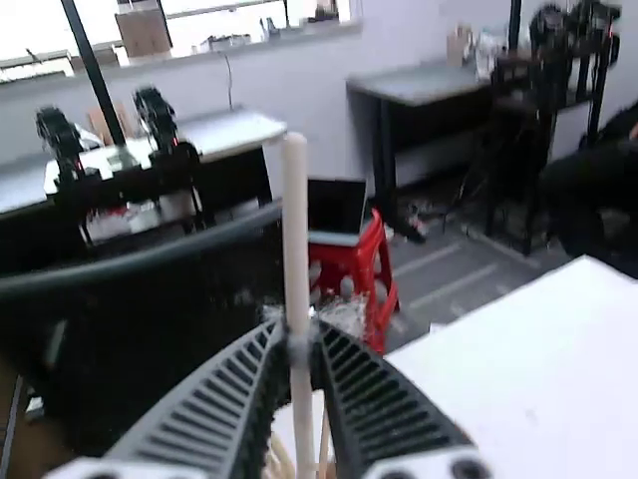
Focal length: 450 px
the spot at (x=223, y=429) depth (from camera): 8.7 centimeters.
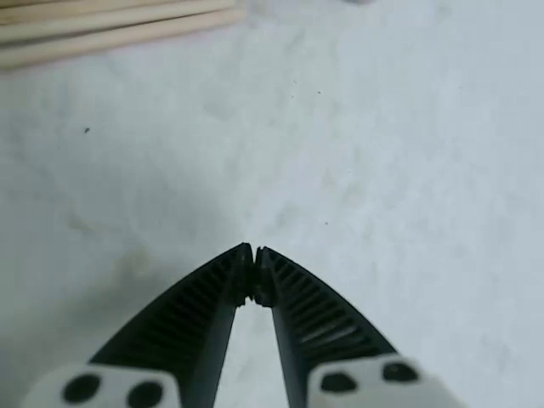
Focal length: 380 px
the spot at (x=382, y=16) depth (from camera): 19.6 centimeters.
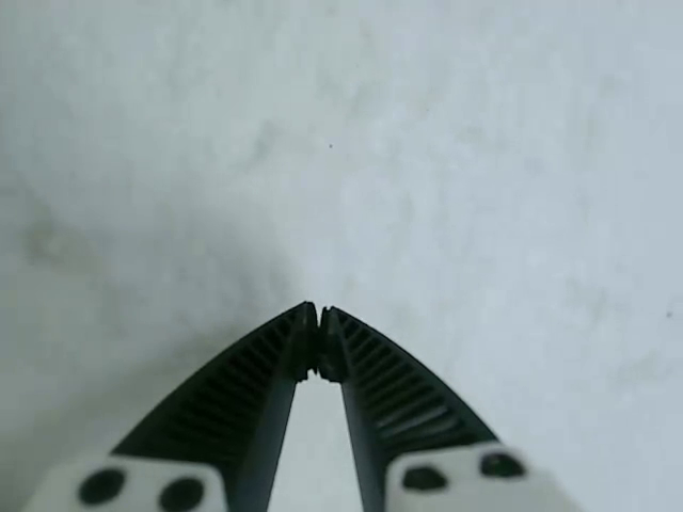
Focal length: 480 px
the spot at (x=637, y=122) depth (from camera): 19.7 centimeters.
